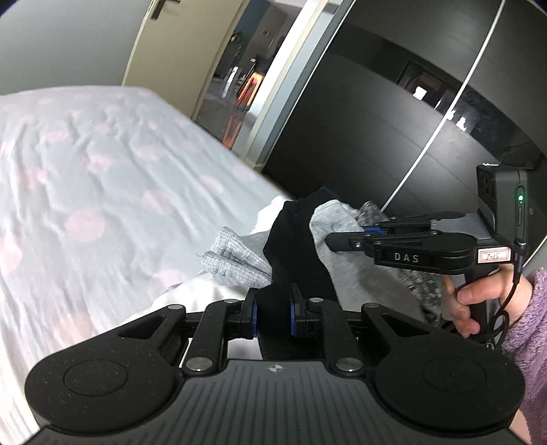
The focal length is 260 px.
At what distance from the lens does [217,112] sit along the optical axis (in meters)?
2.827

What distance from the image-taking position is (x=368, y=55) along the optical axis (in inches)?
48.52

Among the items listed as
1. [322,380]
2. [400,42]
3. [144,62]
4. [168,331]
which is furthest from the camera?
[144,62]

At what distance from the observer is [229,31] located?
1.674 m

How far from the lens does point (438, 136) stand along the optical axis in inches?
44.59

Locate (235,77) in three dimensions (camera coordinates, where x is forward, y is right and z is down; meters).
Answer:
(3.653, -0.669, -2.514)

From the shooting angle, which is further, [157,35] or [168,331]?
[157,35]

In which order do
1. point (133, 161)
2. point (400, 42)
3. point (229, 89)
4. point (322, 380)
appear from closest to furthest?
point (322, 380) < point (133, 161) < point (400, 42) < point (229, 89)

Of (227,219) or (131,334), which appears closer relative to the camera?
(131,334)

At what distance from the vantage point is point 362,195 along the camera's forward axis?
150.8 centimetres

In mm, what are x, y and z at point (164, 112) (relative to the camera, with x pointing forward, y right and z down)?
(774, -394, -411)

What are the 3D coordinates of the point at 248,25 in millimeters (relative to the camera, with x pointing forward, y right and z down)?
(3378, -476, -3548)

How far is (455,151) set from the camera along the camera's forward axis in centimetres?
109.4

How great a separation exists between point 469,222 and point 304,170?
1.573 meters

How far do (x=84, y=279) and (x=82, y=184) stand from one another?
0.681 feet

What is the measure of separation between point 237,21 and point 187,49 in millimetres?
562

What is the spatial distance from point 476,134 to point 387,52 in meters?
0.709

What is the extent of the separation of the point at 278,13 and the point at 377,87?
3.444 metres

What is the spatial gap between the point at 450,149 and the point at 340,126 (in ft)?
2.278

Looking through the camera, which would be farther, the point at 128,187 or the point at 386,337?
the point at 128,187

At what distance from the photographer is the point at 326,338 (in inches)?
2.88

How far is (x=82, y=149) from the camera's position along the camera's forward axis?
1.387ft

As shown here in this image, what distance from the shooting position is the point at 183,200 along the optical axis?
0.460m
